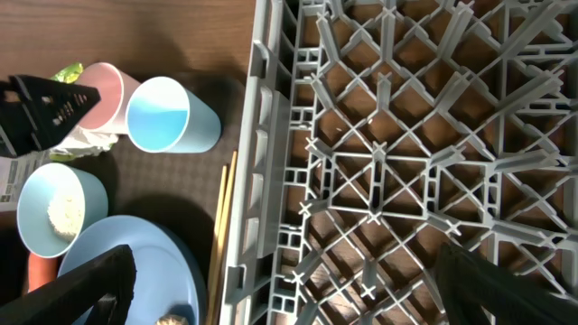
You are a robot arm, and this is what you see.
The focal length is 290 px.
Query: sideways offset the light blue cup seen at 173,125 vs gripper
Use centimeters. Positive means left.
Result: 13.4
Query: How far is the pink cup seen at 103,77 displaced sideways from the gripper fingers, in centimeters? Positive means left.
Result: 20.4
Query: I need the approach-axis distance from the fingertips to the light blue cup seen at 173,125. Use centimeters.
Result: 25.8
Query: In the eye-in-hand camera, how far vertically is the pink cup seen at 103,77 from the gripper's approach line, in centimeters? Positive means down.
Result: -2.2
